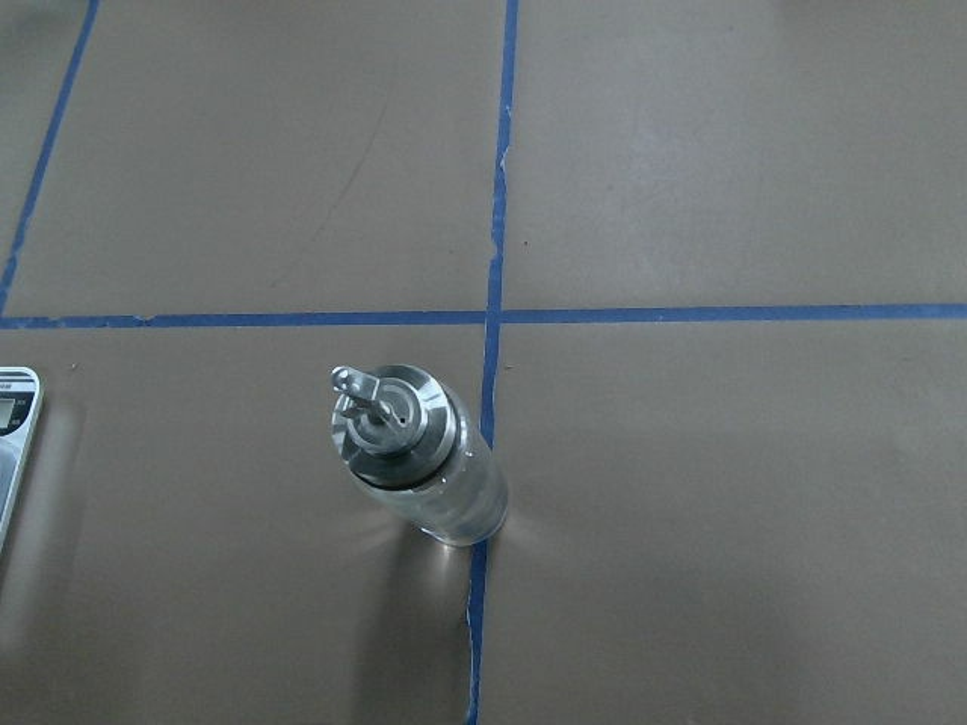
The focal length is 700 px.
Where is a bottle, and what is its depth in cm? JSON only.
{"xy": [414, 452], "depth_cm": 28.6}
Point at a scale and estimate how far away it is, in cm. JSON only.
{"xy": [18, 381], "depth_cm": 50.1}
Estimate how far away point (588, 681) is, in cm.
39.6
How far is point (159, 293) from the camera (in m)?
0.53
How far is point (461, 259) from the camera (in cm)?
50.6
